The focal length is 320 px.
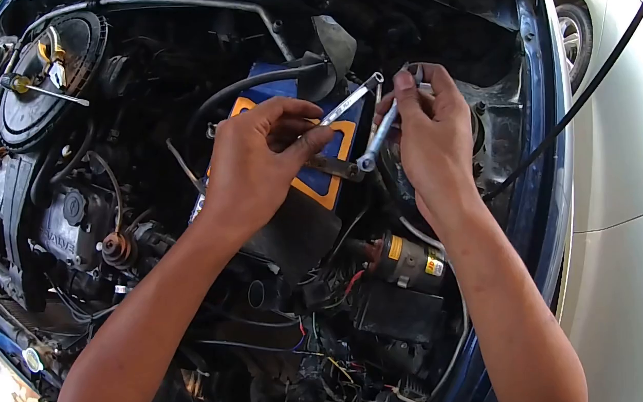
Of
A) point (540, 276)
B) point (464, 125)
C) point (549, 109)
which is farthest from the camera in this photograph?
point (549, 109)

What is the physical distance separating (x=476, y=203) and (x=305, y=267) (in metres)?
0.184

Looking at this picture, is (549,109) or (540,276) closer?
(540,276)

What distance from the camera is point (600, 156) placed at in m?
0.764

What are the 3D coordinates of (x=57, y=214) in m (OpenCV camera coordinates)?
(-0.462, 0.023, 0.411)

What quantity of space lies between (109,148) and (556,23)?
32.38 inches

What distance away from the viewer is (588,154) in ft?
2.744

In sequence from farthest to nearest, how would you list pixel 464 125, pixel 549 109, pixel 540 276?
pixel 549 109
pixel 540 276
pixel 464 125

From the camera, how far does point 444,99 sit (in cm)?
25.7

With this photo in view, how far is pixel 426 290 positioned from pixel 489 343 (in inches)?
6.17

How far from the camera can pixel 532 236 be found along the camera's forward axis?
0.340 m

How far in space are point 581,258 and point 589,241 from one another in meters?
0.065

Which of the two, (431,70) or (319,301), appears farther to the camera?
(319,301)

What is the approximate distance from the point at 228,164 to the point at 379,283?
241 millimetres

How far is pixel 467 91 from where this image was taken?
1.345 ft

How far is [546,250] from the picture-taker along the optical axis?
0.326 meters

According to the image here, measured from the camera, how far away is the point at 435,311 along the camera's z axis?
380mm

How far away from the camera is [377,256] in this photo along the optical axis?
1.252ft

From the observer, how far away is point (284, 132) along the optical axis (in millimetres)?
302

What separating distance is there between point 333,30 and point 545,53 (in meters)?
0.346

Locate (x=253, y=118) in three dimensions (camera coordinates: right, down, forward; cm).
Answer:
(-5.7, -6.9, 25.4)

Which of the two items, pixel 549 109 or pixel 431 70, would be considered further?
pixel 549 109

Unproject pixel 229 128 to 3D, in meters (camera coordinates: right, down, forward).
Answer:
(-0.075, -0.060, 0.249)
